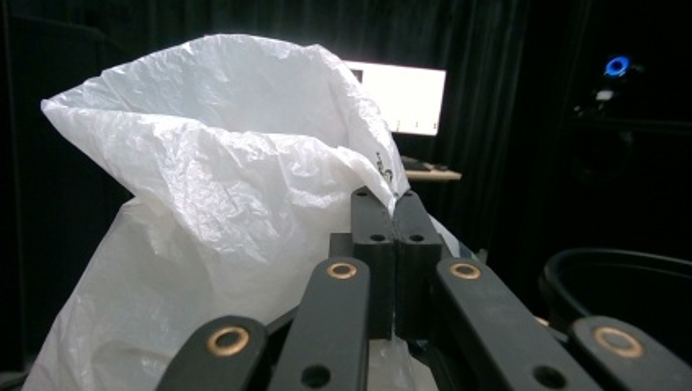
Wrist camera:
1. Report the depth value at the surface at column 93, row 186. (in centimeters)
about 116.0 cm
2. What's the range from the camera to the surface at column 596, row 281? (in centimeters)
about 34.5 cm
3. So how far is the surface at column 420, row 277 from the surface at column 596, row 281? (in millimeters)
about 356 mm
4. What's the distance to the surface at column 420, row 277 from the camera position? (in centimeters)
about 8.0 cm
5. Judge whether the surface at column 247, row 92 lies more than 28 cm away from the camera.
no
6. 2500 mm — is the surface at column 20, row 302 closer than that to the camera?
yes
